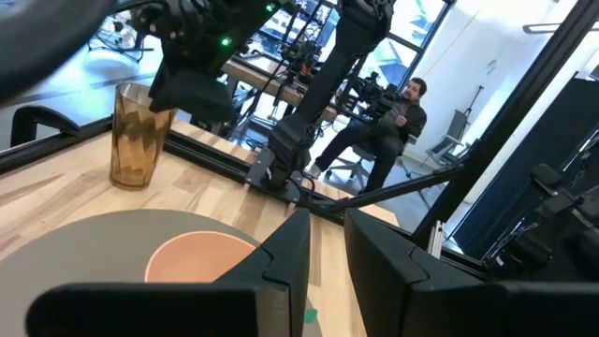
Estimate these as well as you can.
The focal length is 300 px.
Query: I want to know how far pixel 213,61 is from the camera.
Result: 378 millimeters
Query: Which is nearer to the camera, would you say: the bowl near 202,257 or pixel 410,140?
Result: The bowl near 202,257
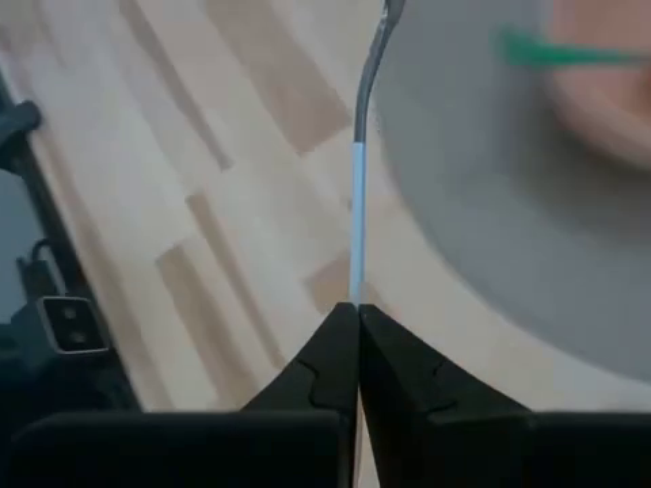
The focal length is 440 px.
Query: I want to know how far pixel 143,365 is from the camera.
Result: 334 millimeters
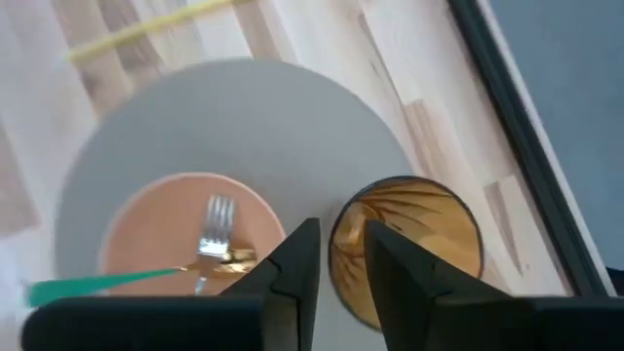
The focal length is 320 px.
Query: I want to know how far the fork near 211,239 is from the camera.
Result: 296 millimeters
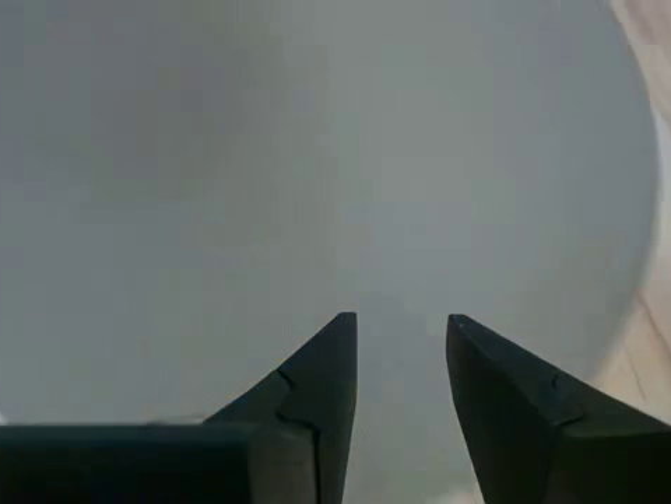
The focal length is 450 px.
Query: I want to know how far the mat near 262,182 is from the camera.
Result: 249 millimeters
